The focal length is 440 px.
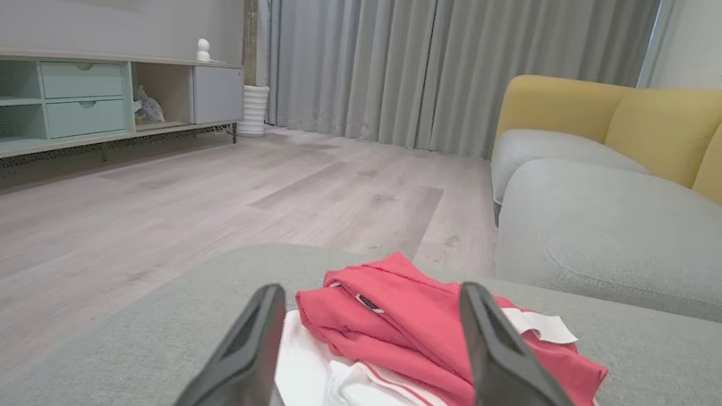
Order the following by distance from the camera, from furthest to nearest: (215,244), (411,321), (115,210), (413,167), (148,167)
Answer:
(413,167) → (148,167) → (115,210) → (215,244) → (411,321)

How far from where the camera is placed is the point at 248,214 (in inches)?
66.88

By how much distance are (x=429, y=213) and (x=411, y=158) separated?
130.9 centimetres

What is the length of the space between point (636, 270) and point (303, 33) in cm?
366.8

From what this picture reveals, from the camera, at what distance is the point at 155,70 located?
2548 millimetres

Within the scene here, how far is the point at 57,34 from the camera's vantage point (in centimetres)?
205.7

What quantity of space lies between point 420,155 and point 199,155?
1.616m

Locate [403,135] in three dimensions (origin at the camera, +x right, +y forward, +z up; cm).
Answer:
(36.4, 380.7, 56.3)

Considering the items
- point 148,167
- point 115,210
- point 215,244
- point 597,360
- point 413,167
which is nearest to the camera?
point 597,360

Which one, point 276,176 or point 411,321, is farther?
point 276,176

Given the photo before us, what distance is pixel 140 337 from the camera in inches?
12.37

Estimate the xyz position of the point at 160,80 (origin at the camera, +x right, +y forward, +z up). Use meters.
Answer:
(-1.120, 2.553, 0.677)

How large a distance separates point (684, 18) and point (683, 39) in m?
0.167

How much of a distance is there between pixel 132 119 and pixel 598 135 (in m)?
2.506

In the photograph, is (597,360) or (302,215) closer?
(597,360)

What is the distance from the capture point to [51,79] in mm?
1709

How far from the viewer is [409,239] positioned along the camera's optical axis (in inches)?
63.72

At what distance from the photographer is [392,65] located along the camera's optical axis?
3.720 meters

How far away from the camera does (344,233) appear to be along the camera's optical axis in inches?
62.86

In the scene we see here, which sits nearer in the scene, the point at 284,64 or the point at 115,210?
the point at 115,210

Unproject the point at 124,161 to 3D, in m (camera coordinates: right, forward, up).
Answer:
(-1.184, 2.239, 0.206)

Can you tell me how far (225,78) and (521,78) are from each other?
182.0 cm

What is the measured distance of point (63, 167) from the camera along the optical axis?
202.6cm
